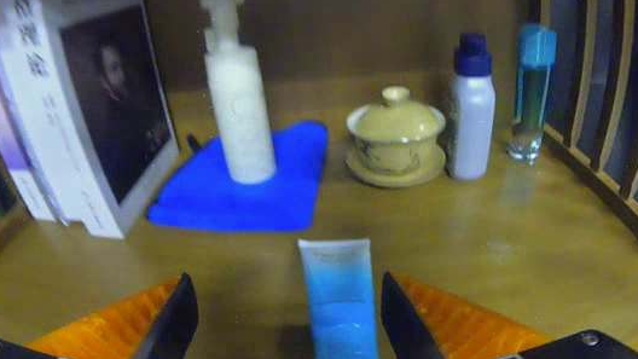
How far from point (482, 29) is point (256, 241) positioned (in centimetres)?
32.1

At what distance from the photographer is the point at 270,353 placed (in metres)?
0.204

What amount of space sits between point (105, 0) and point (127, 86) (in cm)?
8.8

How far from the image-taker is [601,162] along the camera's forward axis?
27.7 centimetres

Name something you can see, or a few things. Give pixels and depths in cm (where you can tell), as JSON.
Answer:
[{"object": "blue tube", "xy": [340, 306]}, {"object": "white pump bottle", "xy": [238, 94], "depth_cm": 29.0}, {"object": "clear blue bottle", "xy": [532, 91]}, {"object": "blue cap", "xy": [471, 57], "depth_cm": 27.2}, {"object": "saucer", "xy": [398, 178], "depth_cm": 32.2}, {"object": "blue cloth", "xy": [250, 197], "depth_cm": 30.4}]

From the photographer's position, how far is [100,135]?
0.265m

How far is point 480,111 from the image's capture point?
0.945 feet

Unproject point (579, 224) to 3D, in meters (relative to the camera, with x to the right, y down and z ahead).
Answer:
(0.202, 0.049, 0.259)

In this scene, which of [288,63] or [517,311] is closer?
[517,311]

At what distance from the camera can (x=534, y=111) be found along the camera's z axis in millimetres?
324

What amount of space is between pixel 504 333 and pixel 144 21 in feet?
1.268

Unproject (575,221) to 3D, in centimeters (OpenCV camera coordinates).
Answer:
(20.0, 4.7, 26.2)

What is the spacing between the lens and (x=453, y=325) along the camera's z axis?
114 millimetres

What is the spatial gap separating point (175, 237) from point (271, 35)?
9.20 inches

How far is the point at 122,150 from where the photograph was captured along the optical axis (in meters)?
0.299

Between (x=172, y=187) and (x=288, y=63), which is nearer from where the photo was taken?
(x=172, y=187)

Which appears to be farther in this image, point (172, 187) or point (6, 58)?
point (172, 187)

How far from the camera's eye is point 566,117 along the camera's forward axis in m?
0.325
